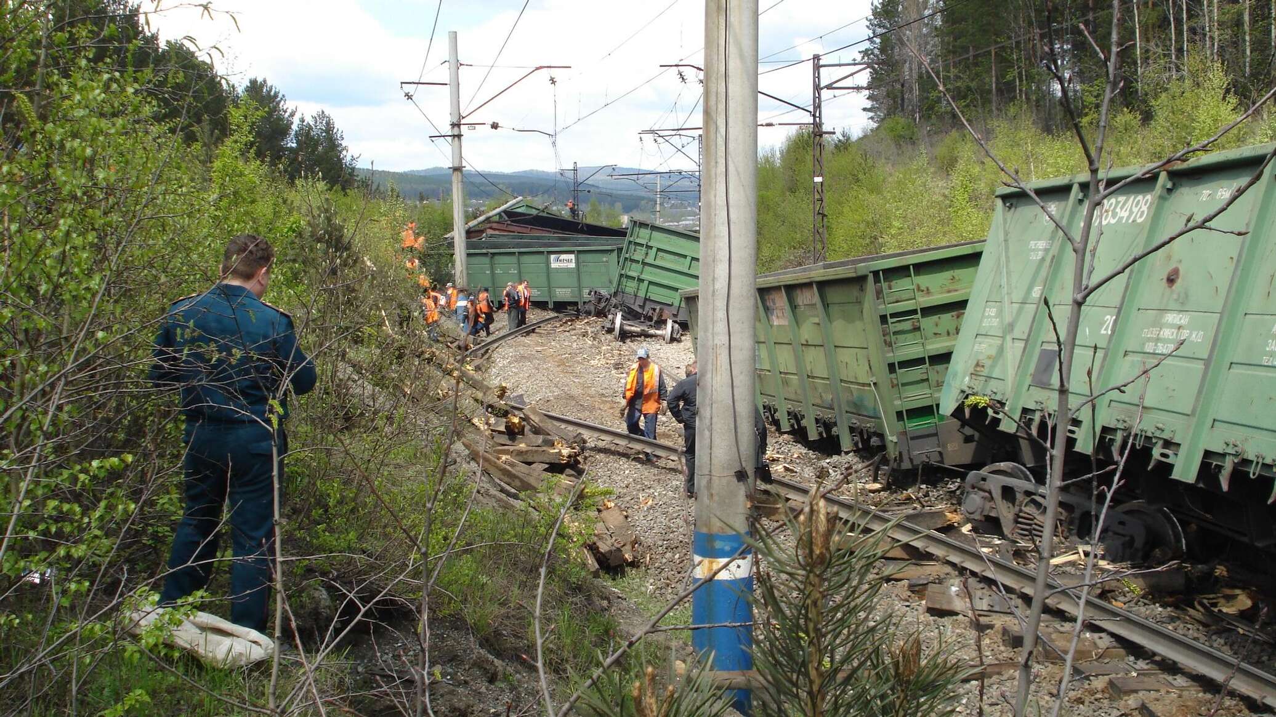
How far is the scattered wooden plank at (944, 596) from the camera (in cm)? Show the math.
Opposite edges: (925, 597), (967, 598)
Real size ≈ 32.2 cm
Size in the image = √((967 - 925)² + (598 - 597)²) = 42 px
Focal length ≈ 930 px
Distance from the camera = focal length · real size / size in the image = 930 · 32.2 / 42 = 713.0 cm
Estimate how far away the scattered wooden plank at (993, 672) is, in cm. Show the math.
Opposite edges: (961, 679), (1019, 667)
Real size ≈ 37.4 cm
Size in the image = √((1019 - 961)² + (679 - 667)²) = 59 px
Distance from the camera = focal length · real size / size in the image = 930 · 37.4 / 59 = 589.5 cm
